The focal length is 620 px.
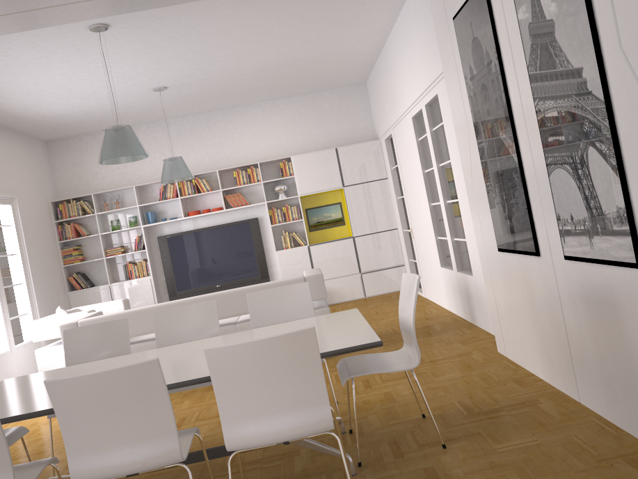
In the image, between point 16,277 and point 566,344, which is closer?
point 566,344

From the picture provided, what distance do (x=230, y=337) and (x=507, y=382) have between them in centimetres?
194

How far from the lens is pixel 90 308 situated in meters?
8.33

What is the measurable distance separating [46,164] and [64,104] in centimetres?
218

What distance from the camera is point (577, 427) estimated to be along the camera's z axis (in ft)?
10.9

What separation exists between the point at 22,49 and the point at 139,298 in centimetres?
487

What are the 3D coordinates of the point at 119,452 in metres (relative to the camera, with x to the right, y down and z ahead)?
(-0.84, 0.89, 2.63)

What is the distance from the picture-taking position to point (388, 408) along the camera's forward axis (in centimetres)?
428

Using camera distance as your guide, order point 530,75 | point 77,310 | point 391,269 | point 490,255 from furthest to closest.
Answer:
point 391,269 > point 77,310 > point 490,255 > point 530,75

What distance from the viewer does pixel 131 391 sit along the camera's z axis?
8.49 feet

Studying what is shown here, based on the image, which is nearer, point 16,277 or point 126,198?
point 16,277

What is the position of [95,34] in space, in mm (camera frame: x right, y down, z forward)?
(-2119, -1945, 5816)

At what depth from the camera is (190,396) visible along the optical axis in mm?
5741

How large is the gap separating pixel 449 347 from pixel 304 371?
3.27 meters

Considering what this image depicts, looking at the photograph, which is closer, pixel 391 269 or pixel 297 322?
pixel 297 322

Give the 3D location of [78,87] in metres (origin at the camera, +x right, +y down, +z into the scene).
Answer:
(-2.91, -1.84, 7.43)

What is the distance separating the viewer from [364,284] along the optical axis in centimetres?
999

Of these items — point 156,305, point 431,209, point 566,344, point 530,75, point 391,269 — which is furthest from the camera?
point 391,269

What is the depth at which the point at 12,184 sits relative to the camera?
8594 mm

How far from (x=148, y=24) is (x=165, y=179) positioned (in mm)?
2574

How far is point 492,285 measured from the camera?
4949 millimetres

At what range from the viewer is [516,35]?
11.5 feet

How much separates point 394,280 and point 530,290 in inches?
232
